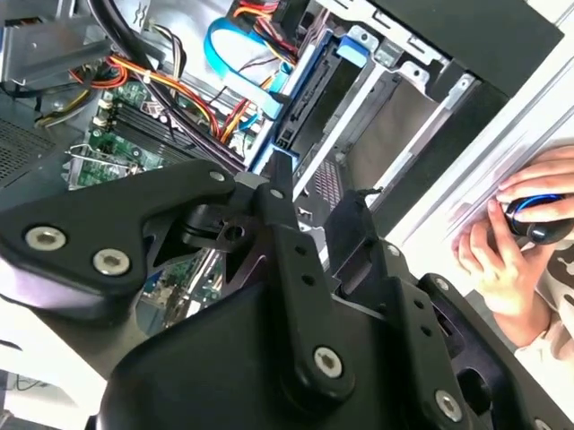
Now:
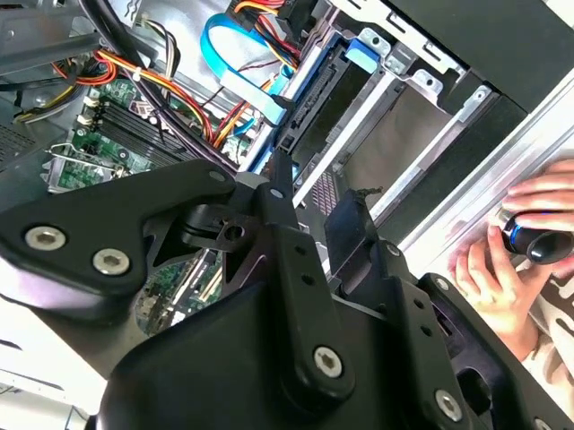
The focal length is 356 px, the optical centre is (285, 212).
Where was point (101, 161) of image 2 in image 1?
[116, 160]
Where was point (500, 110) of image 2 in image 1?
[483, 96]
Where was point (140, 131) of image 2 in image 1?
[151, 129]
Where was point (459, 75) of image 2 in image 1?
[443, 66]
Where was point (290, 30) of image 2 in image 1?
[283, 32]
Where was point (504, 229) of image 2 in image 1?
[506, 212]
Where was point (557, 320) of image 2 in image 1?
[565, 296]
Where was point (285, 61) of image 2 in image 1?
[284, 58]
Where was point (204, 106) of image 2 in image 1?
[211, 103]
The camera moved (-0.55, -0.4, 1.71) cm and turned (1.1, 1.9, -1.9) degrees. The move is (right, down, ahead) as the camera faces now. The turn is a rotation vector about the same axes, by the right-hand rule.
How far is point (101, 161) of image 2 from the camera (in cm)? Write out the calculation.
Match in image 1: (116, 160)
Lens distortion: small
With the camera's turn undone = (116, 160) rotated by (-1.1, -1.9, 1.9) degrees = (104, 160)
Disparity in x = 104 - 101 = 3 px, too small to triangulate
Depth ≈ 36.4 cm
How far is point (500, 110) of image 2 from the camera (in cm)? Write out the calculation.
Match in image 1: (483, 96)
Lens distortion: small
With the camera's turn undone = (483, 96) rotated by (-1.1, -1.9, 1.9) degrees = (470, 112)
Disparity in x = 470 - 500 = -30 px
Pixels from centre = 470 - 285 = 185 px
Depth = (focal length × move right - pixels from centre × move ahead) / disparity = (356 × (-0.55) - 185 × 1.71) / (-30) = (-195.8 - 316.35) / (-30) = -512.15 / (-30) = 17.1 cm
